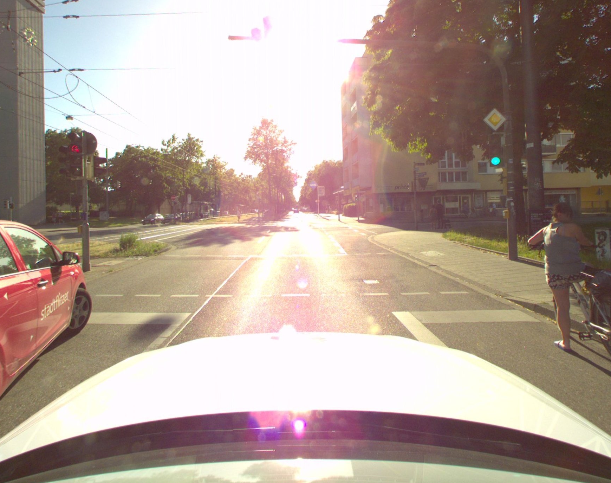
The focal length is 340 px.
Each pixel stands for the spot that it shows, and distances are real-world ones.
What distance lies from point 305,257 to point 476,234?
7.32 m

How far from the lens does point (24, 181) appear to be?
43.3 meters

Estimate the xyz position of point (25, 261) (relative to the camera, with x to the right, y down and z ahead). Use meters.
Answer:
(-2.46, 0.17, 2.96)

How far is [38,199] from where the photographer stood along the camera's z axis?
46.0m

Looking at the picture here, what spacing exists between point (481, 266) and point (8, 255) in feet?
27.9

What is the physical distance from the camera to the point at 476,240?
11952mm

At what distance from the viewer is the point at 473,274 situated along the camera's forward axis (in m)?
7.51

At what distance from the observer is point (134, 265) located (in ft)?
29.9

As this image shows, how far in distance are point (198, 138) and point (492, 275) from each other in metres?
46.4

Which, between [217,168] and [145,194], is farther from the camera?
[145,194]

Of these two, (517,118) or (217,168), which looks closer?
(517,118)

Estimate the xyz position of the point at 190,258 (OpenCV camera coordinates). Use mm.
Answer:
(-3537, 493, 10518)

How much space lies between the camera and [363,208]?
149ft

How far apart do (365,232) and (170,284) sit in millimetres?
14357

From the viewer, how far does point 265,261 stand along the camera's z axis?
10.1 metres

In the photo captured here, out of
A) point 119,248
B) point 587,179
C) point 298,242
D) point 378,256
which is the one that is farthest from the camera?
point 587,179

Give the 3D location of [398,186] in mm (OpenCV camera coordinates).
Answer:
(10678, -6239, 38875)

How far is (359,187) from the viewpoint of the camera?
39.7m

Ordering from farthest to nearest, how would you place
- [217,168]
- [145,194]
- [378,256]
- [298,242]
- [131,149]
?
1. [131,149]
2. [145,194]
3. [217,168]
4. [298,242]
5. [378,256]

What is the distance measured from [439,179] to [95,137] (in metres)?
37.5

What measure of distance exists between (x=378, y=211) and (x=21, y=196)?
45632 mm

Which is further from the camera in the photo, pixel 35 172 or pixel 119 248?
pixel 35 172

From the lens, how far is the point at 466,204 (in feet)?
122
